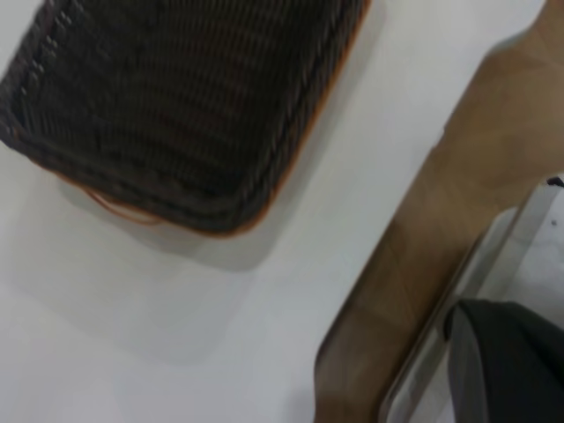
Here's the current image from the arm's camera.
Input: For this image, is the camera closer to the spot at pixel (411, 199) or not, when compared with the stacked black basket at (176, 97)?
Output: Nope
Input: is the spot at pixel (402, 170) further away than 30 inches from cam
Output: Nope
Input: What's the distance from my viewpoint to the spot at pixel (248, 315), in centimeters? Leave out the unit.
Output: 44
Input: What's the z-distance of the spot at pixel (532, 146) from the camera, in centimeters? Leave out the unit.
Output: 130
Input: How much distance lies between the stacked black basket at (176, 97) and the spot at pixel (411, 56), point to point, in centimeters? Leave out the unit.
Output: 21
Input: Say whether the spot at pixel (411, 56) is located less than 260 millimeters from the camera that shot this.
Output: Nope
